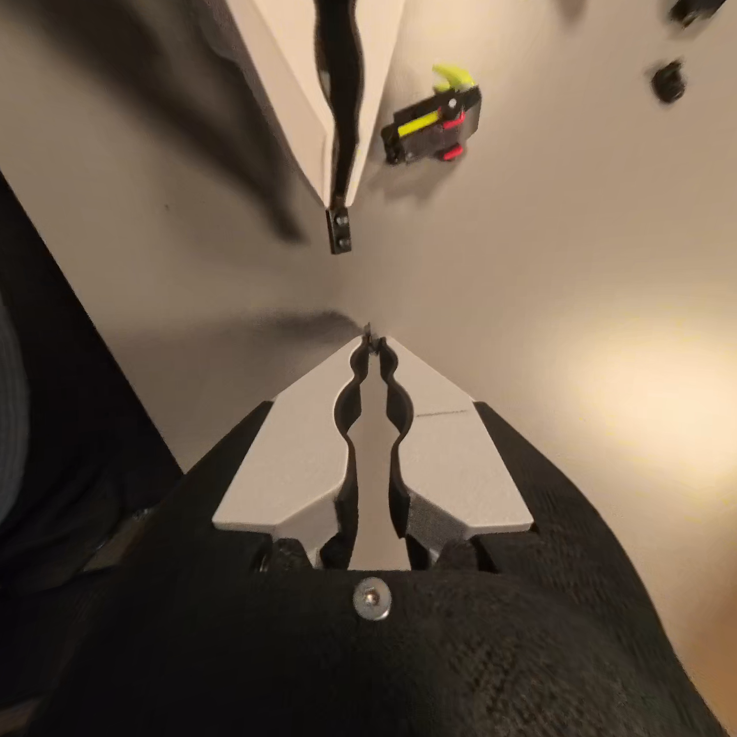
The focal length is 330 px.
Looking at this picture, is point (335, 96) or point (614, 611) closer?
point (614, 611)

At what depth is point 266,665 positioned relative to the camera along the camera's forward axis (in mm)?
44

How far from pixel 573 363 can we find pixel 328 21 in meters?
0.162

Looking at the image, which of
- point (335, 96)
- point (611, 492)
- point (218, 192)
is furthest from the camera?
point (611, 492)

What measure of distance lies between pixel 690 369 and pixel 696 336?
1.7 centimetres

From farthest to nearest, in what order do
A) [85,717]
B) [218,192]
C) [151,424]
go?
[151,424], [218,192], [85,717]

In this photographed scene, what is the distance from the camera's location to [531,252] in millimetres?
151

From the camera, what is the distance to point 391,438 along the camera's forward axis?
166mm

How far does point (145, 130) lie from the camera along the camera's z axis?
0.141 meters

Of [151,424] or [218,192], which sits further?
[151,424]

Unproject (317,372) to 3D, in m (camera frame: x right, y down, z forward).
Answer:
(-0.017, 0.001, 0.110)

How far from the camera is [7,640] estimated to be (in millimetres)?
256

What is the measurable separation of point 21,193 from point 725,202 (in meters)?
0.311

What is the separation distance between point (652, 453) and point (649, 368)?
45mm

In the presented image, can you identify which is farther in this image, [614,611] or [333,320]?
[333,320]

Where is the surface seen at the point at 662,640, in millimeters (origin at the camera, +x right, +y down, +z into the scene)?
(43, 40, 48)

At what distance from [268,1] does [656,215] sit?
0.563 ft

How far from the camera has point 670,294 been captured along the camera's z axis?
0.155 m

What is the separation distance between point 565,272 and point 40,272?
0.289 m

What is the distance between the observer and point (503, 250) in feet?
0.495

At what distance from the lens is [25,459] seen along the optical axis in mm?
205

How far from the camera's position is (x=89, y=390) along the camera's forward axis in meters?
0.223

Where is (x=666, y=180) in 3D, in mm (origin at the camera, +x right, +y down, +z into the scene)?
(135, -85, 146)
